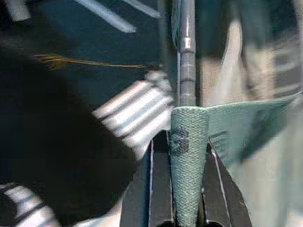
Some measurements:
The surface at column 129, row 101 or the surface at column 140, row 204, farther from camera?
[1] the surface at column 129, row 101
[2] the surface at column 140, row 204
1
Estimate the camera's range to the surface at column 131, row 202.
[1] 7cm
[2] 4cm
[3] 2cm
1
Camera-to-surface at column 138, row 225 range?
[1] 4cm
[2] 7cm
2
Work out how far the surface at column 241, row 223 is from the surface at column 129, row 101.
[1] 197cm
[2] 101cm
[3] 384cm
2
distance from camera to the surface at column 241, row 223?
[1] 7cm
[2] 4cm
1
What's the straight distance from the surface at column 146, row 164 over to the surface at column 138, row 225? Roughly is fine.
2cm
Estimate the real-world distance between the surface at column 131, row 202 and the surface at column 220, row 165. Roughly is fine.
3cm
